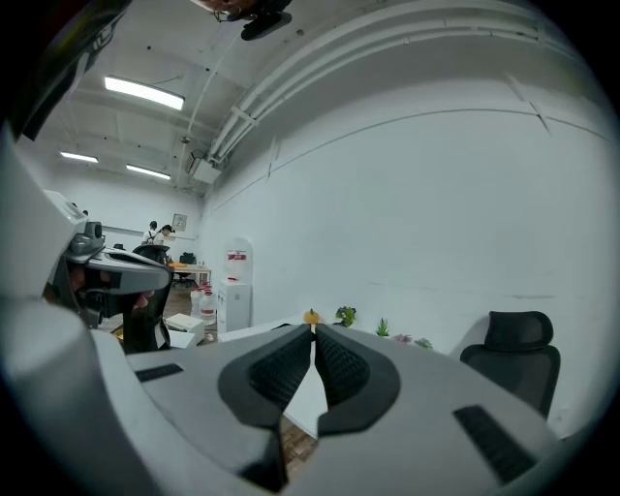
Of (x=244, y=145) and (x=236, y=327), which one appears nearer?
(x=236, y=327)

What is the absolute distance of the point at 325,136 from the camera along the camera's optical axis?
1.158 metres

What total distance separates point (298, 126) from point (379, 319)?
2124 millimetres

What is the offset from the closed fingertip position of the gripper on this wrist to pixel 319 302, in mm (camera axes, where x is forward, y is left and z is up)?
(859, -59, -303)

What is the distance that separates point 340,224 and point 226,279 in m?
1.313

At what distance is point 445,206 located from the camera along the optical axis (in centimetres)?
56.2

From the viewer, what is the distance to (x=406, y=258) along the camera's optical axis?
66.7cm

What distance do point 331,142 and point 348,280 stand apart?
115.3 cm

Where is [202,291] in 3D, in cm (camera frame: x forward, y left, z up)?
(202.0, 177.7, -66.1)

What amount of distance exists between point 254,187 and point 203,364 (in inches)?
86.40

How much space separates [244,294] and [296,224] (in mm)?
963

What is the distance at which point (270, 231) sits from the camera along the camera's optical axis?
1449 millimetres

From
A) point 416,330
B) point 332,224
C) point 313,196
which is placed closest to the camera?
point 416,330

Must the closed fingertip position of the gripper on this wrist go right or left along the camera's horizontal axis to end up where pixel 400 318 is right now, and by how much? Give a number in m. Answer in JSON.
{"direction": "right", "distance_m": 0.459}

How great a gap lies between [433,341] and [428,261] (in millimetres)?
396

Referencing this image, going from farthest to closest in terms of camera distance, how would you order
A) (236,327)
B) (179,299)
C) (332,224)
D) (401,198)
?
(179,299)
(236,327)
(332,224)
(401,198)

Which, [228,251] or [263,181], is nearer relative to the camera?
[228,251]

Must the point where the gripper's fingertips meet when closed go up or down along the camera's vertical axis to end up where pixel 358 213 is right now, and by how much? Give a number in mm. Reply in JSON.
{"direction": "up", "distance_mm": 286}

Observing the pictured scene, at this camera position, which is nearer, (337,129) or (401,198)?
(401,198)

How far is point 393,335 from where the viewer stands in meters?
0.634

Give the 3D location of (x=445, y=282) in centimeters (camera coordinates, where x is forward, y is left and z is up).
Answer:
(53.1, -62.1, -14.7)

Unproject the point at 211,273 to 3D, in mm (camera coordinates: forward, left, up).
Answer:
(2739, 2130, -489)

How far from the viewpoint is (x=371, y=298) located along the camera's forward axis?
75.0cm

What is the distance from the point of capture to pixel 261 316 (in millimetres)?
1380

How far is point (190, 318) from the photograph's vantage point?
4.657 ft

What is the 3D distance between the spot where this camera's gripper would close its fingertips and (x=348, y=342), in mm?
40

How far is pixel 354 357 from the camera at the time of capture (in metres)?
0.067
